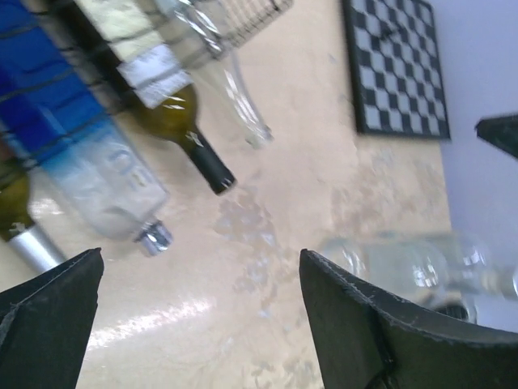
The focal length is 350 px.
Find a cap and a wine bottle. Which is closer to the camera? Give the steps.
Cap: pixel (154, 238), depth: about 33.3 cm
Wine bottle: pixel (64, 133), depth: about 29.1 cm
Compare the depths: 29.1 < 33.3
Closer: wine bottle
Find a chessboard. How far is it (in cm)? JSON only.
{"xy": [398, 93], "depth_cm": 67.1}
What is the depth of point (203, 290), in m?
0.430
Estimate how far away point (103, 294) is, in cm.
36.6
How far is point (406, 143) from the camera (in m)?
0.709
